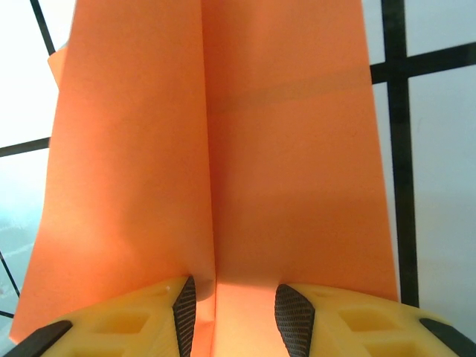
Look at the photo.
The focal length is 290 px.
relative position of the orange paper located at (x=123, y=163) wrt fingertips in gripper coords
About 1.4 in to the left, 1.5 in up and 0.4 in forward.
